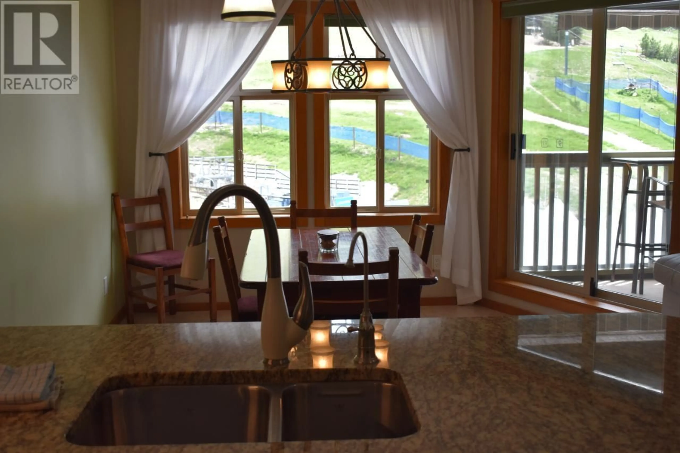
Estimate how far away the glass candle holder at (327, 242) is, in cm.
365.4
